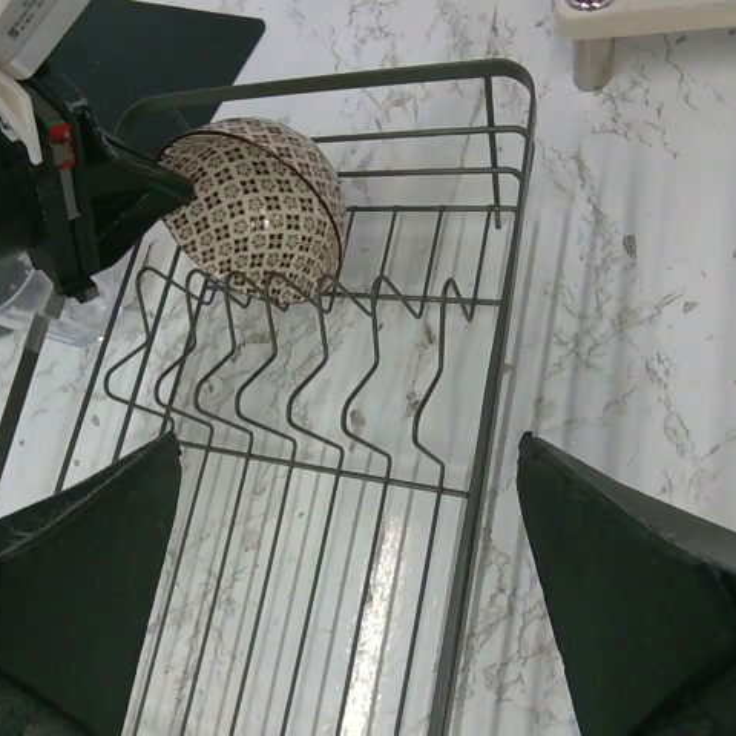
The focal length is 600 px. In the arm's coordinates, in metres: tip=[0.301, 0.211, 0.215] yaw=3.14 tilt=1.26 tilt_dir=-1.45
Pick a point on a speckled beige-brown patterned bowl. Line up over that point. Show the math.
Speckled beige-brown patterned bowl: pixel (262, 218)
Going straight down, the gripper lands at: (488, 531)
Offset right in the picture ~ -0.091 m
Offset up in the picture ~ 0.162 m
Picture right, in the arm's axes = (cos(yaw), sin(yaw)) = (cos(3.14), sin(3.14)) = (-1.000, 0.002)
Picture up, in the arm's axes = (-sin(yaw), cos(yaw)) = (-0.002, -1.000)
Move = offset right * picture right + offset up * picture up = -0.091 * (-1.000, 0.002) + 0.162 * (-0.002, -1.000) = (0.091, -0.162) m
Target = tip + move = (0.301, 0.211) + (0.091, -0.162) = (0.392, 0.049) m
Distance to move = sqrt(0.091**2 + (-0.162)**2) = 0.186 m
Lined up before the move (within 0.02 m)? 0.186 >= 0.02, so no
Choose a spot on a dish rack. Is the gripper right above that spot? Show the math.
Dish rack: pixel (331, 417)
Going straight down, the gripper lands at: (488, 531)
Offset right in the picture ~ -0.091 m
Offset up in the picture ~ 0.074 m
Picture right, in the arm's axes = (cos(yaw), sin(yaw)) = (cos(3.14), sin(3.14)) = (-1.000, 0.002)
Picture up, in the arm's axes = (-sin(yaw), cos(yaw)) = (-0.002, -1.000)
Move = offset right * picture right + offset up * picture up = -0.091 * (-1.000, 0.002) + 0.074 * (-0.002, -1.000) = (0.091, -0.074) m
Target = tip + move = (0.301, 0.211) + (0.091, -0.074) = (0.392, 0.137) m
Distance to move = sqrt(0.091**2 + (-0.074)**2) = 0.117 m
Lined up (within 0.02 m)? 0.117 >= 0.02, so no
